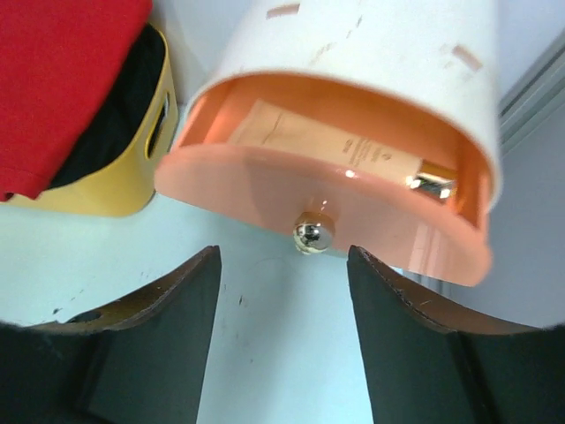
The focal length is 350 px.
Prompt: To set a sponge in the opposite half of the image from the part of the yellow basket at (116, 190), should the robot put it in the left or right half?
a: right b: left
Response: a

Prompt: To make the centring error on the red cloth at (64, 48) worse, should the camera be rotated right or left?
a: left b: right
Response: b

